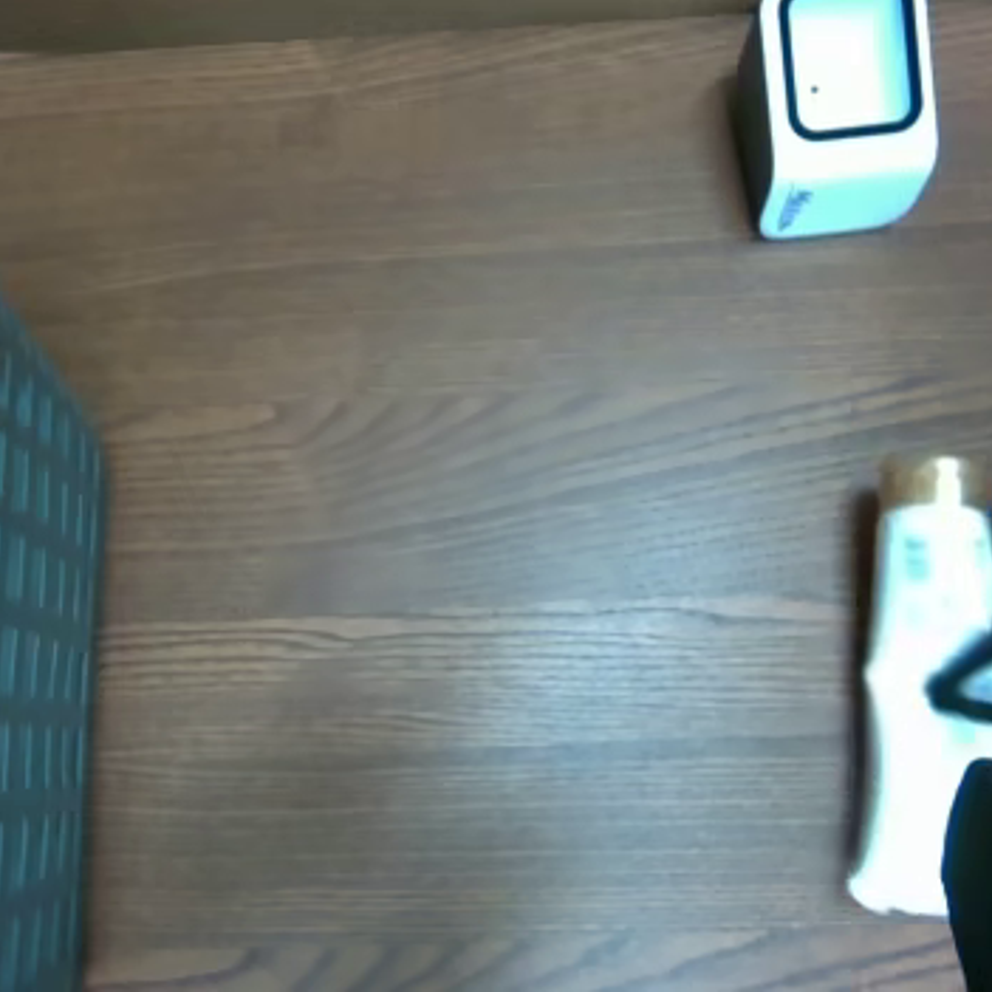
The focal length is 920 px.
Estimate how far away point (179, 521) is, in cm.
51.2
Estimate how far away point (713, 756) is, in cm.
46.6
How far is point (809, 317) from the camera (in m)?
0.527
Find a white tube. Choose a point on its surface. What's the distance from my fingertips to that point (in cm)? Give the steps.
Where the fingertips would meet: pixel (439, 811), depth: about 9.5 cm
White tube: pixel (936, 611), depth: about 43.3 cm
Forward = object depth - fingertip depth = 43.3 - 9.5 = 33.8 cm
Right of the fingertips: about 23.2 cm
Down from the fingertips: about 2.6 cm
Straight-line distance = sqrt(forward^2 + right^2 + down^2) = sqrt(33.8^2 + 23.2^2 + 2.6^2) = 41.1 cm
